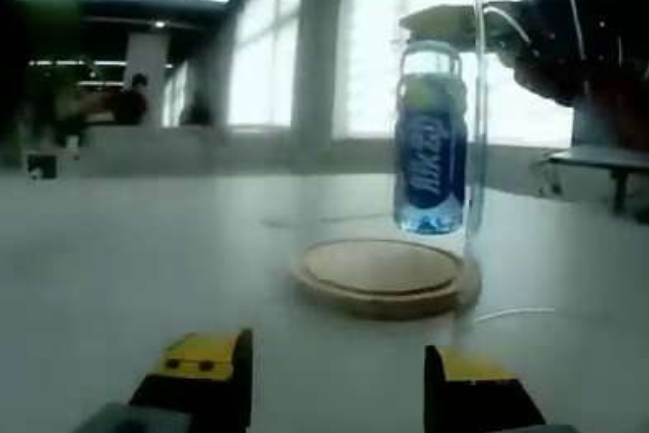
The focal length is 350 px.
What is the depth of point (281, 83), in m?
3.031
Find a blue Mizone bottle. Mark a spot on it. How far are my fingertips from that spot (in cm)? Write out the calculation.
Where the fingertips would meet: pixel (345, 321), depth ≈ 12.4 cm
Blue Mizone bottle: pixel (430, 126), depth ≈ 30.9 cm
Ahead = object depth − fingertip depth = 30.9 − 12.4 = 18.5 cm
Right of the fingertips ≈ 7.3 cm
Down from the fingertips ≈ -10.5 cm
Distance = √(ahead² + right² + down²) = √(18.5² + 7.3² + (-10.5)²) = 22.5 cm
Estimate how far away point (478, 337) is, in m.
0.210
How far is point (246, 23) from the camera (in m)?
3.811
